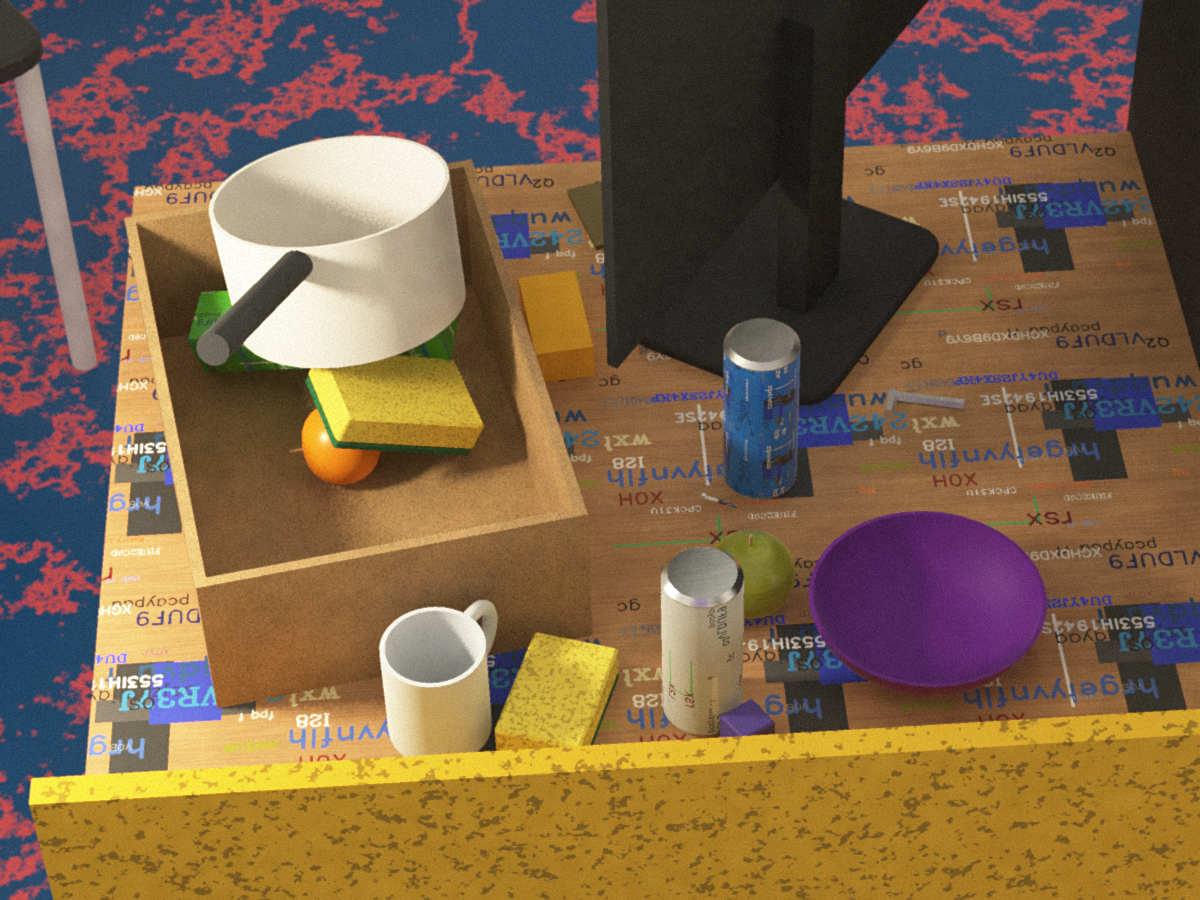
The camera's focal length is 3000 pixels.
the mug at 438,679 z-depth:
6.6 feet.
range to pixel 483,428:
7.2 feet.
depth diff pixel 62,131 - the hex key at 919,400:
5.1 feet.
camera-to-pixel 1156,33 distance:
7.6 feet.
distance camera to the bowl at 927,602:
6.8 feet.
the bowl at 927,602 → the hex key at 919,400 length:
0.7 feet.
